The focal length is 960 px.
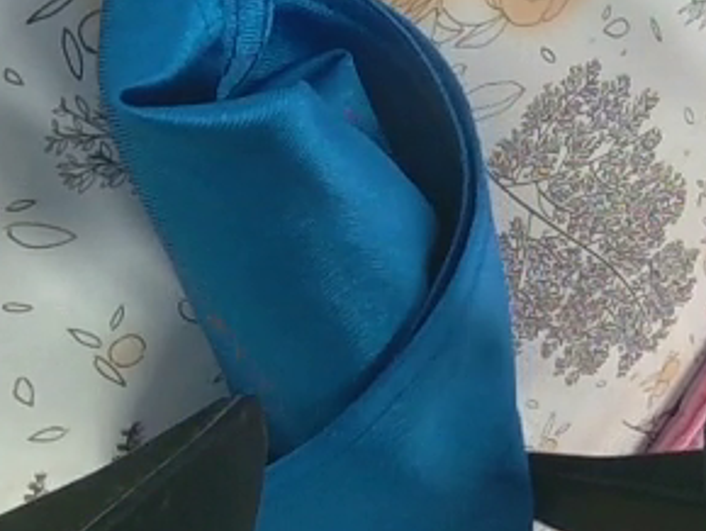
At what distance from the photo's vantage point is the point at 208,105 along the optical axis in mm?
144

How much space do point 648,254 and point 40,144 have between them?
0.612 feet

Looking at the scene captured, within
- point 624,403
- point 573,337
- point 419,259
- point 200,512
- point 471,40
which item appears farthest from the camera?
point 624,403

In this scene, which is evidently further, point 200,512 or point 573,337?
point 573,337

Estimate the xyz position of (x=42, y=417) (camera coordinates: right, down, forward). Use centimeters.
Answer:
(-5.7, 2.9, 18.6)

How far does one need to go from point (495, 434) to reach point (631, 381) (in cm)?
14.2

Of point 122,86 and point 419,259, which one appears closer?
point 122,86

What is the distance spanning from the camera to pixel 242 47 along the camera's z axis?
15.6 centimetres

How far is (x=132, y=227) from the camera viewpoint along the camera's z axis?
176mm

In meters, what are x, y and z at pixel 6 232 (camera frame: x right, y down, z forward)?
(-0.055, -0.005, 0.164)

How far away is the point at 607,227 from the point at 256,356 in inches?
5.15

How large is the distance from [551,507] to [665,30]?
12.2 centimetres

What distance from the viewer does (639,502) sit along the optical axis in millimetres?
199

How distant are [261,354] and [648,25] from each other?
0.427 ft

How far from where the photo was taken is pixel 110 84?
14.7 cm

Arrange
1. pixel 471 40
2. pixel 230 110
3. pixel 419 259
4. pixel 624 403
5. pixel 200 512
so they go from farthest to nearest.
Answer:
1. pixel 624 403
2. pixel 471 40
3. pixel 419 259
4. pixel 230 110
5. pixel 200 512

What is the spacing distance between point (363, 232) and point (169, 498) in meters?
0.06

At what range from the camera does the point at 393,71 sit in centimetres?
16.8

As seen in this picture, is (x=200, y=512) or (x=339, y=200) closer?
(x=200, y=512)

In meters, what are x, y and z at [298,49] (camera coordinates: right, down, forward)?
(-0.009, -0.036, 0.164)

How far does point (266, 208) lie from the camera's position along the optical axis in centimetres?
15.2

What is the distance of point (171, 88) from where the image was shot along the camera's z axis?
5.88 inches

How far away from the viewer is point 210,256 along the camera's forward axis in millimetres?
159
